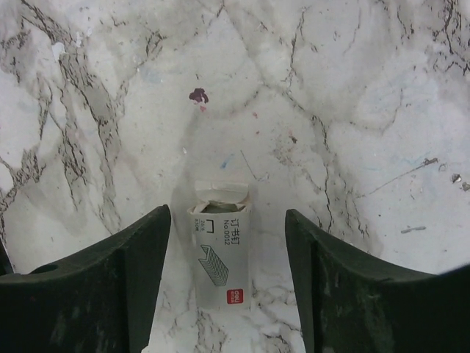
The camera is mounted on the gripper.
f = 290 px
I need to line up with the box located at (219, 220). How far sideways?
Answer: left: 0.003 meters
